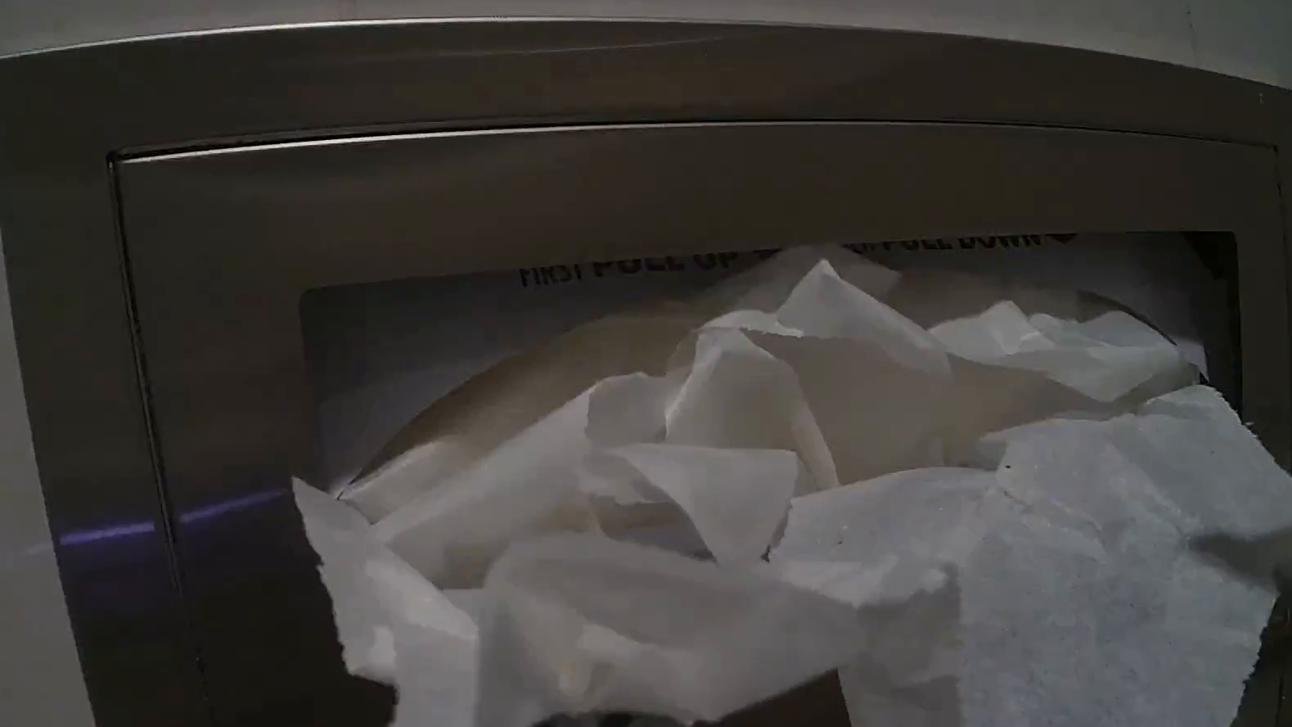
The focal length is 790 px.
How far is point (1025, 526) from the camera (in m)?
0.17
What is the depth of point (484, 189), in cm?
18.2
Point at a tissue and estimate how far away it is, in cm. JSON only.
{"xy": [914, 503], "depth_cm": 18.2}
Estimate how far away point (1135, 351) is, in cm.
22.6
